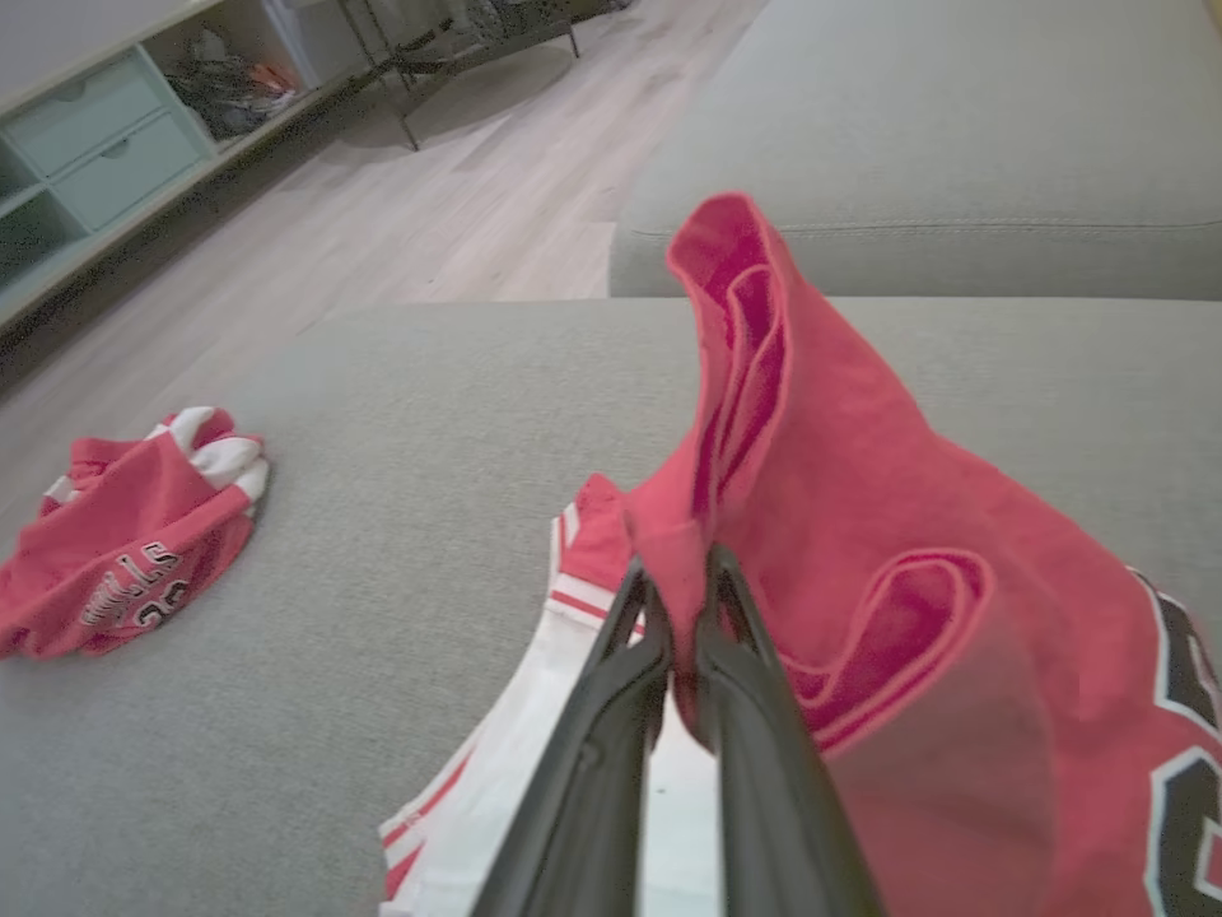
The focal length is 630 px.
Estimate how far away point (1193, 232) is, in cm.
43.0
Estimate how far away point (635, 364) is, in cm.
37.9
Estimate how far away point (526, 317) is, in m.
0.47
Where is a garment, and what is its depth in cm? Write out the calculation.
Location: (131, 539)
Edge pixels: (49, 656), (215, 409)
Size in pixels = sqrt((215 - 49)^2 + (656 - 409)^2) = 298 px
Real size: about 16.2 cm
Depth = focal length * real size / size in pixels = 630 * 16.2 / 298 = 34.2 cm
